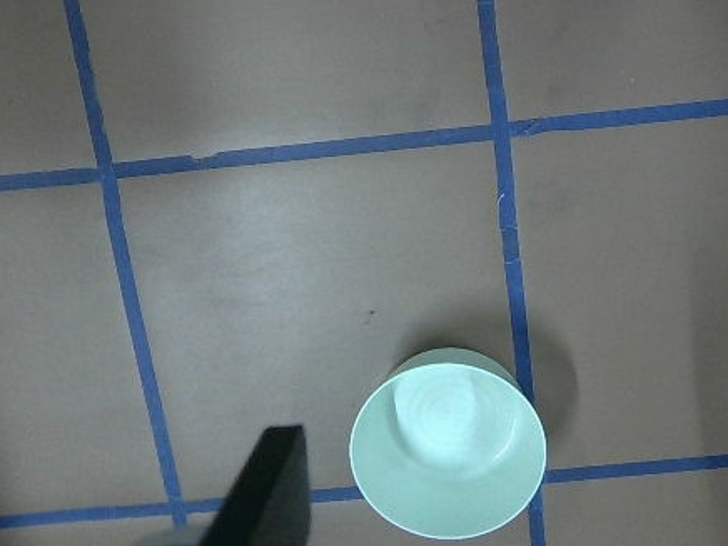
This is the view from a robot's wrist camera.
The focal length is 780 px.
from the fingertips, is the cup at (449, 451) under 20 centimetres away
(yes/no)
no

